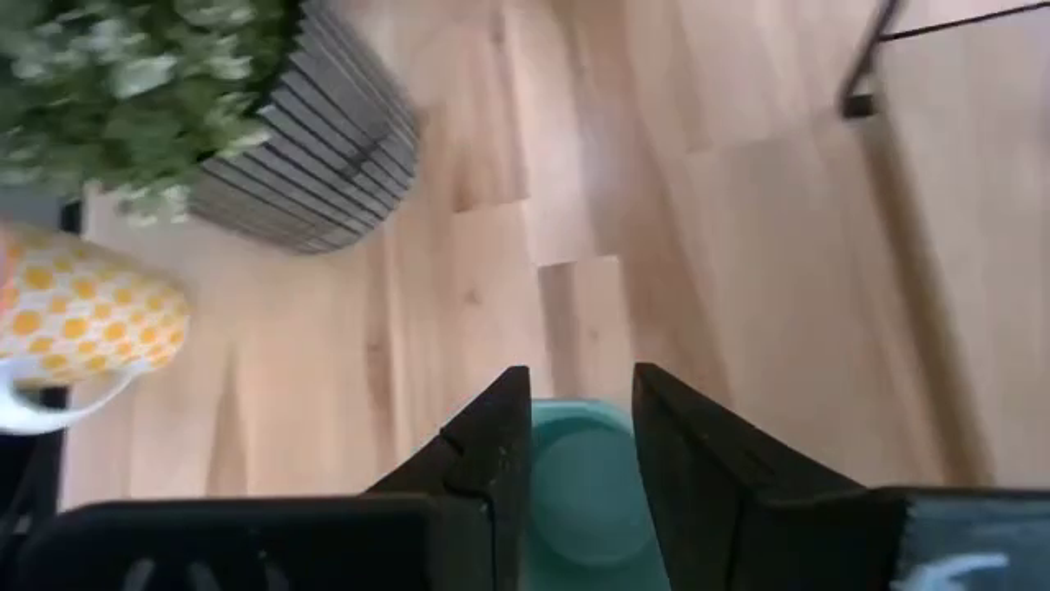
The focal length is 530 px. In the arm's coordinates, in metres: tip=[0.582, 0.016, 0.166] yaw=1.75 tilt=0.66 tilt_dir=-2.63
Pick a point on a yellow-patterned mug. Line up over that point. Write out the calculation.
Yellow-patterned mug: at (92, 312)
Spot straight below the gripper: (637, 417)
Offset right in the image ≈ -0.262 m
Offset up in the image ≈ 0.051 m
Image right, in the arm's axes = (cos(yaw), sin(yaw)) = (cos(1.75), sin(1.75)) = (-0.178, 0.984)
Image up, in the arm's axes = (-sin(yaw), cos(yaw)) = (-0.984, -0.178)
Move = offset right · image right + offset up · image up = -0.262 · (-0.178, 0.984) + 0.051 · (-0.984, -0.178) = (-0.004, -0.267) m
Goal = tip + move = (0.582, 0.016) + (-0.004, -0.267) = (0.578, -0.251) m
Length of the move = √((-0.004)² + (-0.267)²) = 0.267 m
Lined up before the move (within 0.02 m)? 0.267 ≥ 0.02, so no
